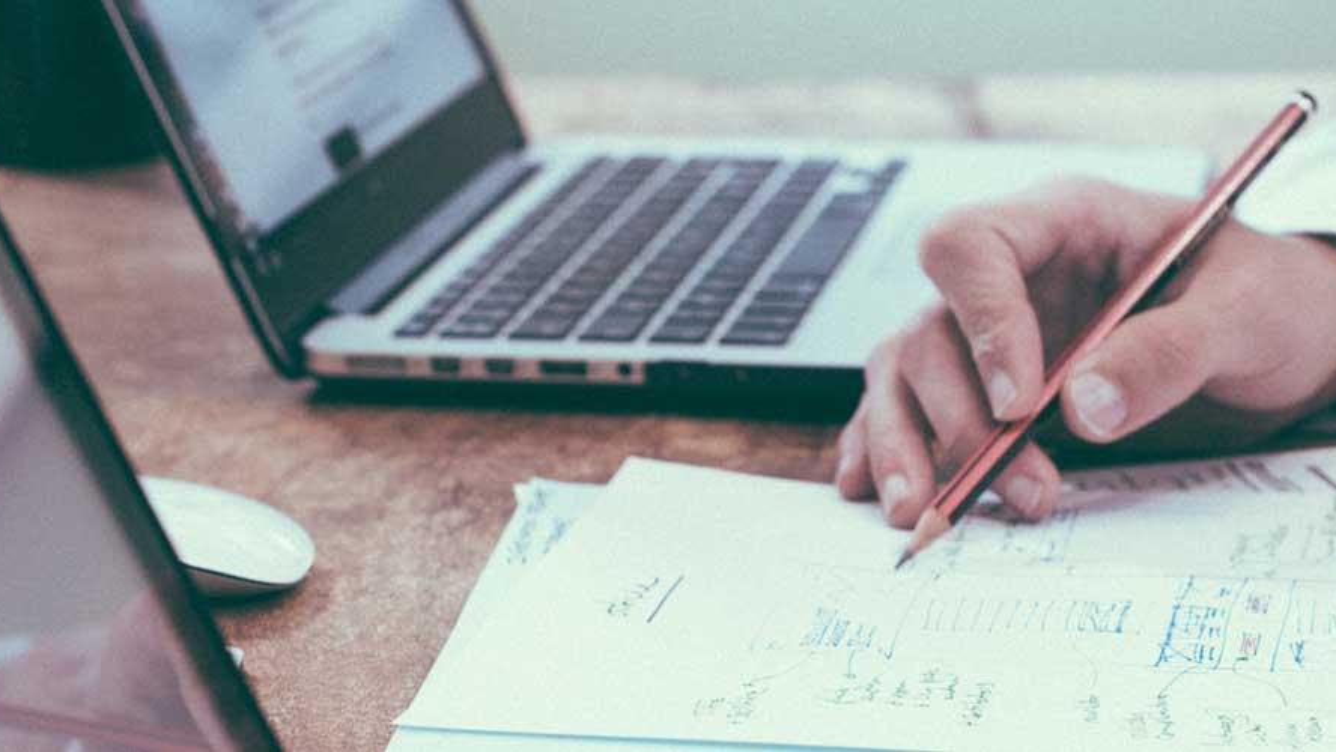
lens-to-laptop keyboard at pixel (661, 250) distance - 84.6cm
the spot at (1052, 223)–the red pencil at pixel (1103, 325) distance - 4.8cm
viewer distance to the red pencil at pixel (1103, 325) - 66.1cm
the spot at (1219, 448) range from camera - 71.1cm
